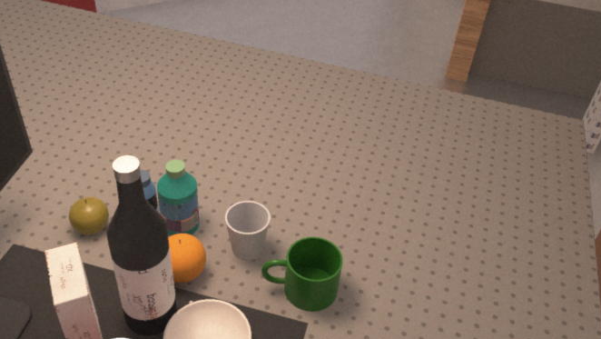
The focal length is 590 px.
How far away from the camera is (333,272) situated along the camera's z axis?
94.5 centimetres

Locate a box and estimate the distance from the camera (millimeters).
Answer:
[73, 303], 706 millimeters

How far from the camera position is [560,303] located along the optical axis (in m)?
0.959

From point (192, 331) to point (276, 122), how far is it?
520 millimetres

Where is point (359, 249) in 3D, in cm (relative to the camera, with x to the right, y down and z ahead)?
(9.9, 13.5, 101.1)

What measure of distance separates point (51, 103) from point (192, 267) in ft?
1.905

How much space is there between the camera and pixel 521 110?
134.2 centimetres

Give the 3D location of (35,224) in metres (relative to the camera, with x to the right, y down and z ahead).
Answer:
(-0.448, 0.092, 1.001)

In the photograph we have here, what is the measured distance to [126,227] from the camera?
72.6cm

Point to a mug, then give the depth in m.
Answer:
(310, 265), 0.968 m

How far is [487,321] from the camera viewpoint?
0.923 meters

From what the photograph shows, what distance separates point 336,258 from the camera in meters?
0.920

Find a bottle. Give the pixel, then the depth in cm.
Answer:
[178,199], 93.9 cm

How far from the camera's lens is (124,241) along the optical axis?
0.732m

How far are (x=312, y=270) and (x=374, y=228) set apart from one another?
149 millimetres

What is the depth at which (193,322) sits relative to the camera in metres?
0.873
